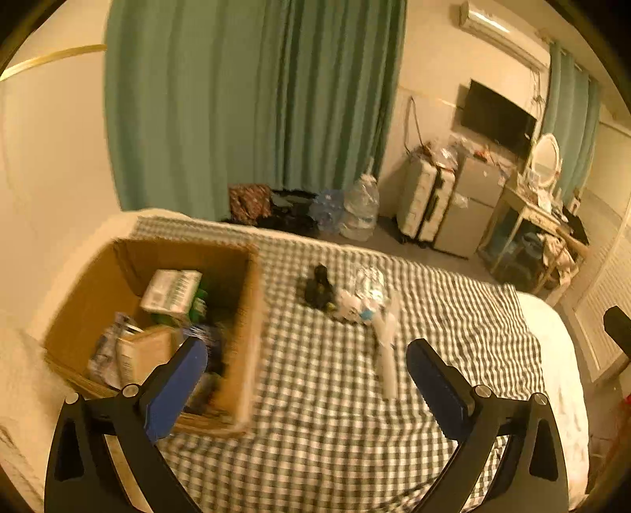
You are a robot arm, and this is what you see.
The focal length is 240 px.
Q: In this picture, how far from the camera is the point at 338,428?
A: The depth is 27.7 cm.
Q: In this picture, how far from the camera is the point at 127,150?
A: The depth is 59.7 cm.
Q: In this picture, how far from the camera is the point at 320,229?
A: The depth is 167.8 cm.
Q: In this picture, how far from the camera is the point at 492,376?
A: The depth is 33.1 cm.
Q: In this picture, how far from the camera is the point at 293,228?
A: The depth is 159.2 cm.
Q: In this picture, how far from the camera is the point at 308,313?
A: The depth is 42.3 cm.
